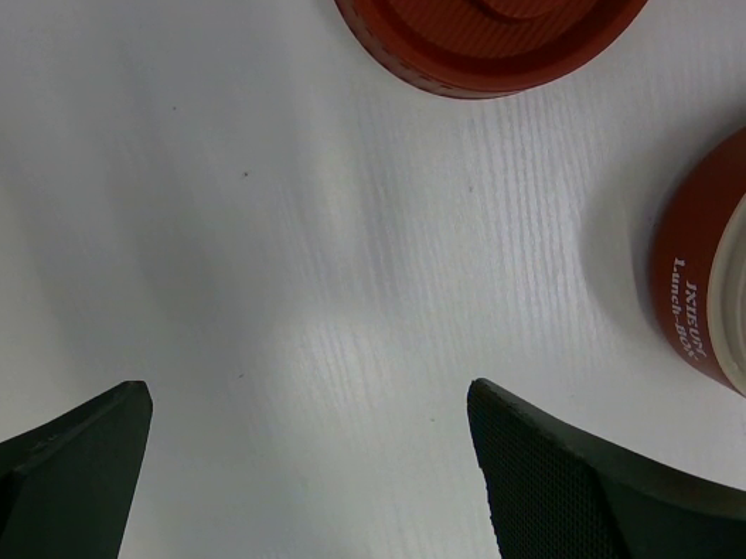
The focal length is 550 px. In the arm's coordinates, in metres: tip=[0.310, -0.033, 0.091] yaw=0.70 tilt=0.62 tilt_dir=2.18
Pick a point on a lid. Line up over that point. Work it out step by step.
Lid: pixel (465, 40)
Where the gripper would land: (294, 324)
Error right in the image ≈ 0.058 m
Error up in the image ≈ 0.101 m
Image right, in the arm's axes = (cos(yaw), sin(yaw)) = (cos(0.70), sin(0.70)) = (0.765, 0.644)
Image up, in the arm's axes = (-sin(yaw), cos(yaw)) = (-0.644, 0.765)
Move = error right × image right + error up × image up = 0.058 × (0.765, 0.644) + 0.101 × (-0.644, 0.765) = (-0.021, 0.115) m
Goal = tip + move = (0.310, -0.033) + (-0.021, 0.115) = (0.289, 0.082) m
Distance to move = √((-0.021)² + 0.115²) = 0.117 m
Lined up to begin with (within 0.02 m)? 0.117 ≥ 0.02, so no
